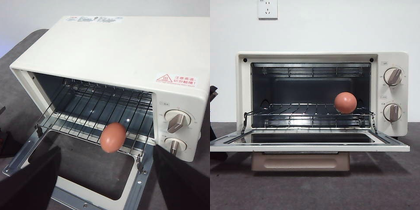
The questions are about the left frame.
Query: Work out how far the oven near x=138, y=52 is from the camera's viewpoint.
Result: 33.3 centimeters
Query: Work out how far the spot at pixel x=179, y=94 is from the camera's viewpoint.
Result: 25.7 centimeters
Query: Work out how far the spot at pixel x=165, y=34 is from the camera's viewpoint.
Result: 35.1 centimeters
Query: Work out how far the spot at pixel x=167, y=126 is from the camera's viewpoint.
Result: 31.6 centimeters
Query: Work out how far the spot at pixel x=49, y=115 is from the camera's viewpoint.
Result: 51.3 centimeters
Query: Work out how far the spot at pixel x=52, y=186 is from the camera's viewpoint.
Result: 10.7 centimeters
